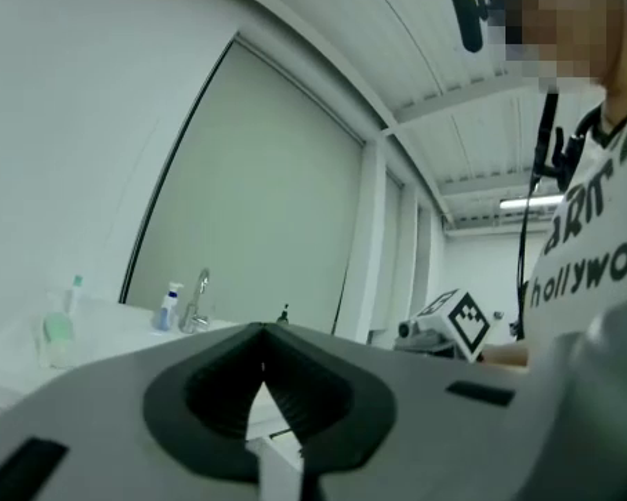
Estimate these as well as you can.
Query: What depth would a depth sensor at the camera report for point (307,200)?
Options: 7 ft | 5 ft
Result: 5 ft
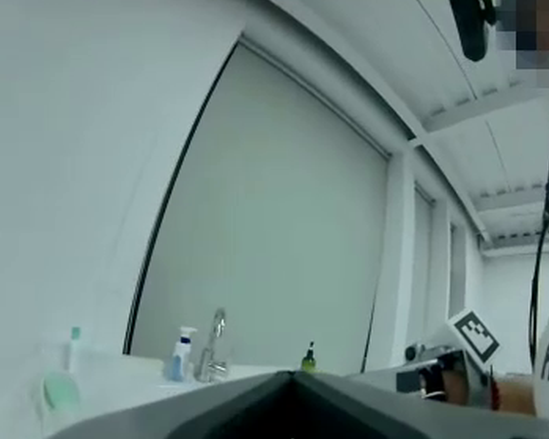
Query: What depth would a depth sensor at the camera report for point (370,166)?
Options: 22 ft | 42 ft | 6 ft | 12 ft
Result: 6 ft
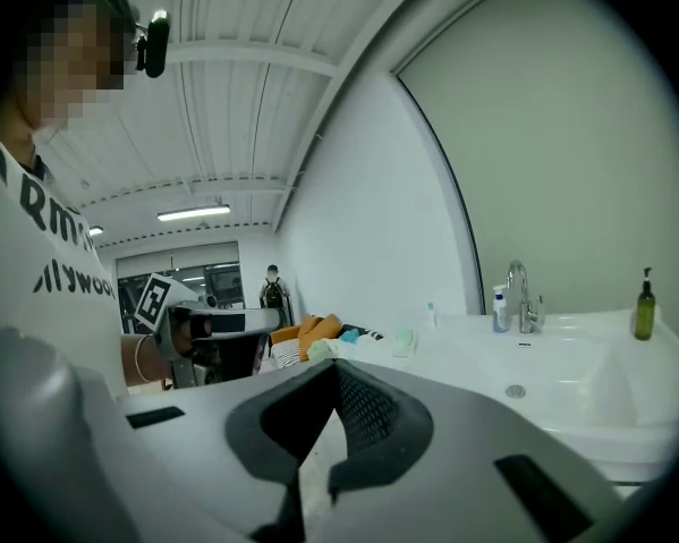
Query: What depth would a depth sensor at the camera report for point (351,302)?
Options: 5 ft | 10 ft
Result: 5 ft
